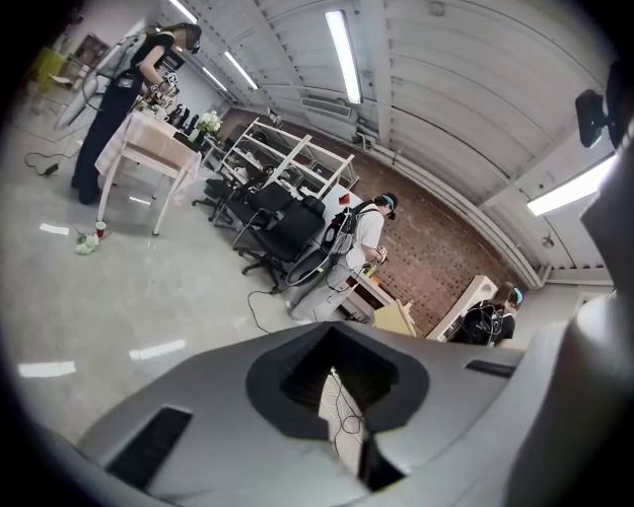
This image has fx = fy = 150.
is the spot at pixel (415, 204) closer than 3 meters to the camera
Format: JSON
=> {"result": true}
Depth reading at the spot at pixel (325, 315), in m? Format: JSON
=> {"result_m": 1.92}
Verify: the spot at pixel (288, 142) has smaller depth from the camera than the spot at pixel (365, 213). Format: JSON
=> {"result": false}
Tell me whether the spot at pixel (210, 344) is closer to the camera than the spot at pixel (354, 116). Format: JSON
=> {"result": true}
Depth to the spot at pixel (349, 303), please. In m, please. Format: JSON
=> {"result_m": 2.20}
